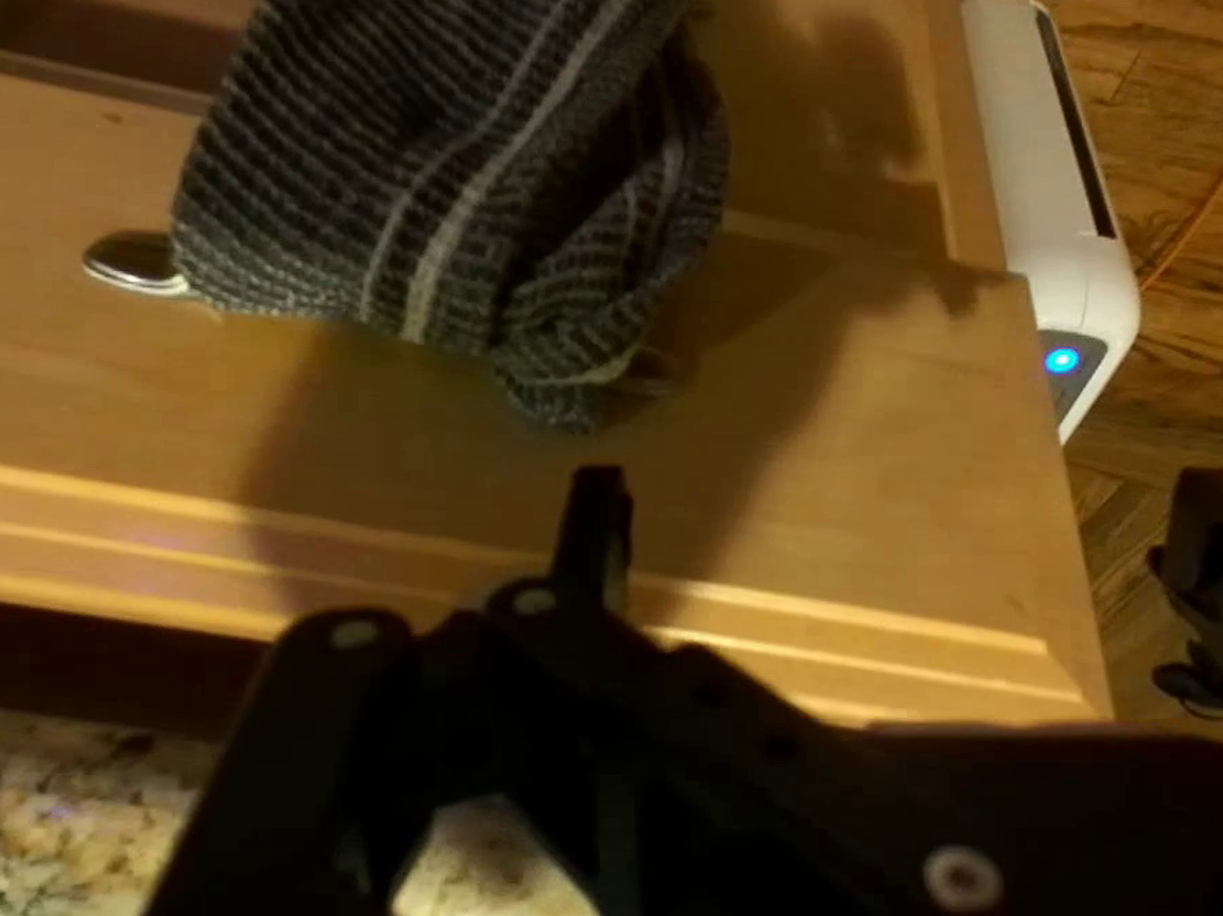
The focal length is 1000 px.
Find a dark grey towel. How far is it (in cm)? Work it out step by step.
Position in the image: (448, 134)
Edges: (242, 43), (724, 210)
Apparent span = √((724 − 242)² + (210 − 43)²) = 510 px
True span ≈ 10.1 cm
Depth = focal length × true span ÷ apparent span = 1000 × 10.1 ÷ 510 = 19.8 cm
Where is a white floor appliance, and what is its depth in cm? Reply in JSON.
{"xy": [1053, 163], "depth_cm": 73.3}
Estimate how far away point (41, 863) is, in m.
0.159
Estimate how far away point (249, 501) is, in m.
0.190
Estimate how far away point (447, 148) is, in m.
0.201
